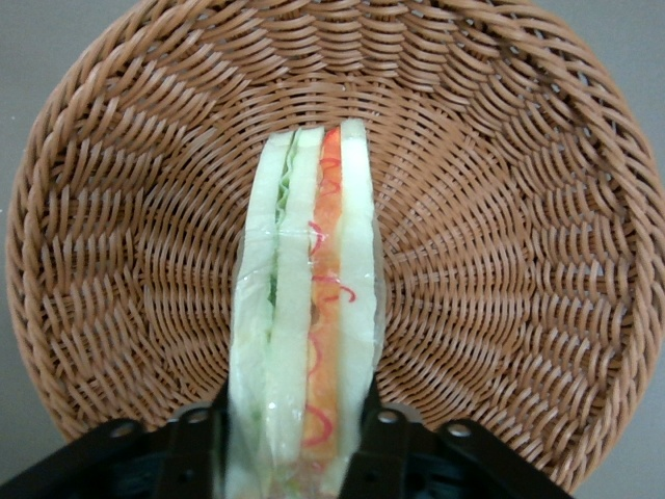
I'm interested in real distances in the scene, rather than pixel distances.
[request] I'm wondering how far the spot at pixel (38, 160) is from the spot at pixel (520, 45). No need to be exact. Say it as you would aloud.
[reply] Twenty centimetres
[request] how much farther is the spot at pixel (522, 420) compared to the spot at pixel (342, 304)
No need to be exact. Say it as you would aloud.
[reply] Eight centimetres
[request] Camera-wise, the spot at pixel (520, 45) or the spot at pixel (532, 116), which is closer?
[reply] The spot at pixel (520, 45)
